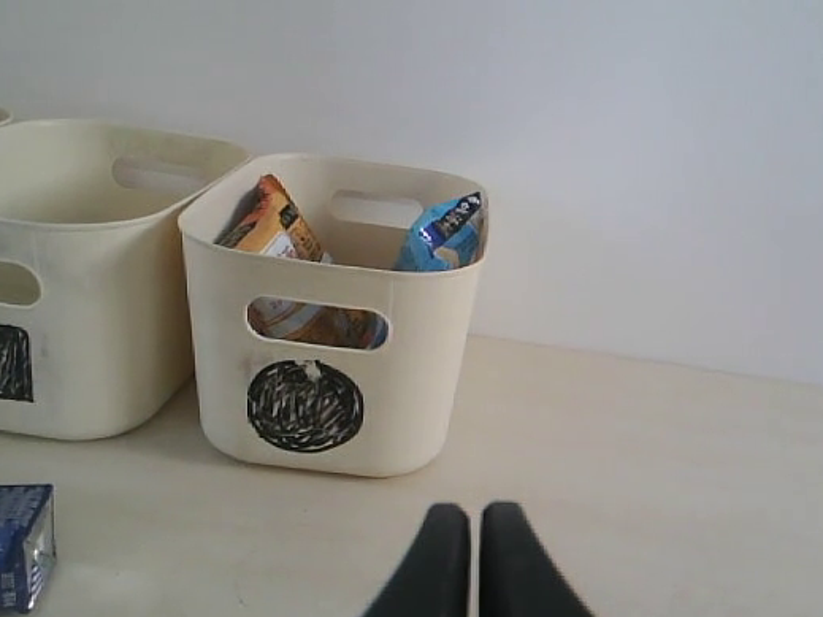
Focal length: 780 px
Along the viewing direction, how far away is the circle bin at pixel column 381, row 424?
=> 18.2 inches
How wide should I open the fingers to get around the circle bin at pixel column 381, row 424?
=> 6.2 inches
